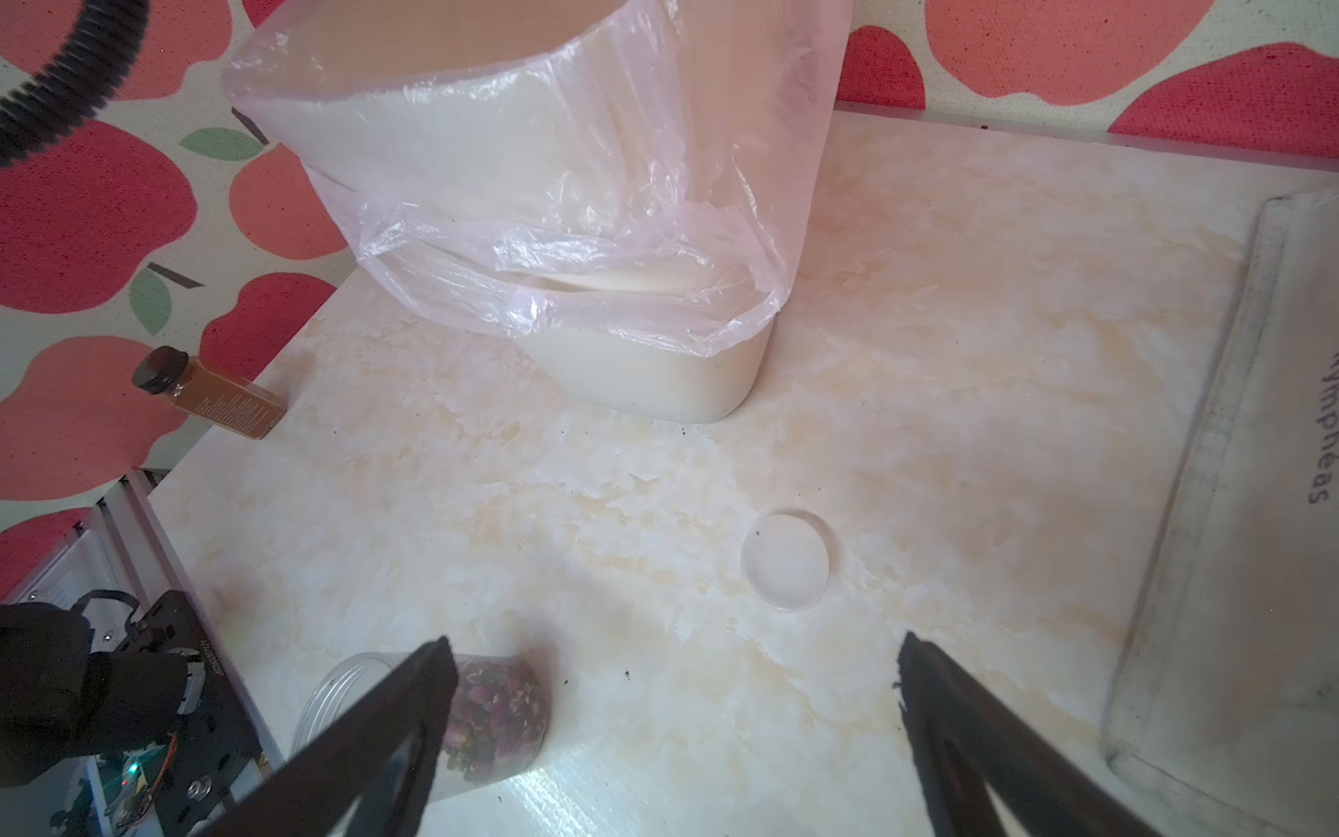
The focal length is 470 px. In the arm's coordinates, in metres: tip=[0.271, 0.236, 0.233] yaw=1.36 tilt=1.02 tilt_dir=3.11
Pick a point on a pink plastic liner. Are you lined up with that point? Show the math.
Pink plastic liner: pixel (616, 289)
Going straight down, the gripper lands at: (777, 692)
Gap right in the image ≈ -0.030 m
Gap up in the image ≈ 0.121 m
Image right, in the arm's axes = (cos(yaw), sin(yaw)) = (cos(1.36), sin(1.36)) = (0.209, 0.978)
Image up, in the arm's axes = (-sin(yaw), cos(yaw)) = (-0.978, 0.209)
Move = gap right × image right + gap up × image up = -0.030 × (0.209, 0.978) + 0.121 × (-0.978, 0.209) = (-0.125, -0.004) m
Target = tip + move = (0.271, 0.236) + (-0.125, -0.004) = (0.146, 0.232) m
Length of the move = √((-0.125)² + (-0.004)²) = 0.125 m
Lined up (within 0.02 m)? 0.125 ≥ 0.02, so no
